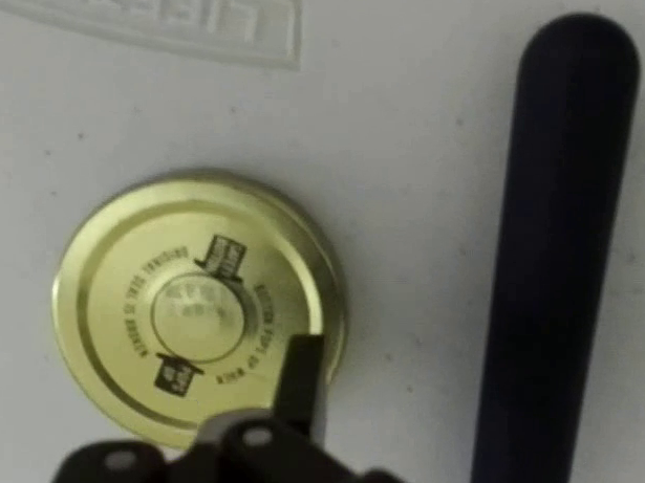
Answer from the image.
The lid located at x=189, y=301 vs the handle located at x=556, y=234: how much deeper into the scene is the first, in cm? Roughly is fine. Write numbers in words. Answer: two centimetres
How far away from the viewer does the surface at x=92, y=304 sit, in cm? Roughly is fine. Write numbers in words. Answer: eighteen centimetres
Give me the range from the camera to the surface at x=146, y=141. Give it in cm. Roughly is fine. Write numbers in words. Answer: eighteen centimetres
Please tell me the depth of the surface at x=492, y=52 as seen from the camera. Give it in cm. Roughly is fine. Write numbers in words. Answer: seventeen centimetres
